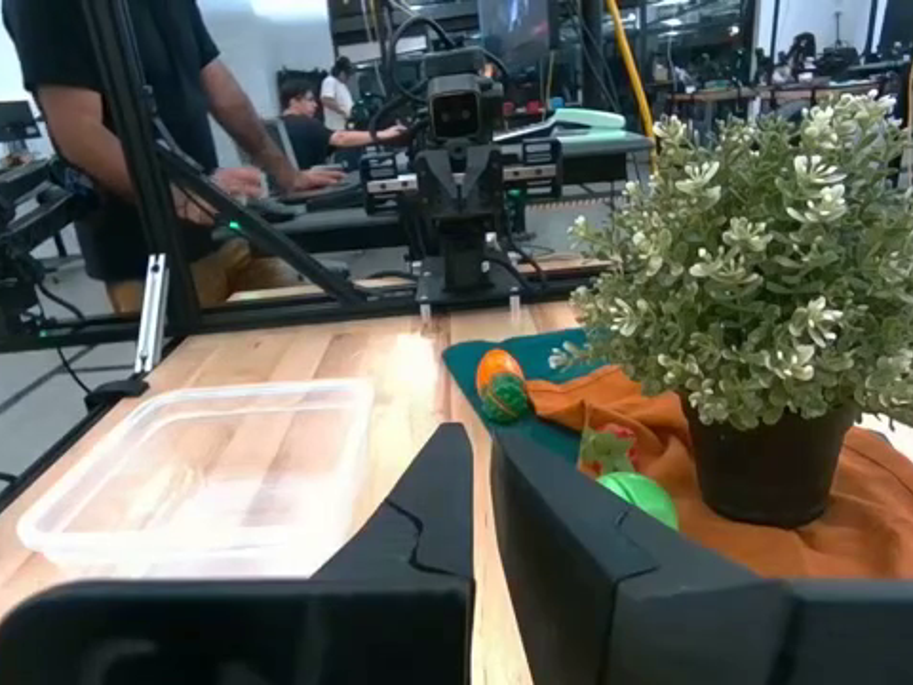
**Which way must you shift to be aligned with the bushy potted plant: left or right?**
right

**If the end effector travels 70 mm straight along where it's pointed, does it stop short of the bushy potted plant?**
Yep.

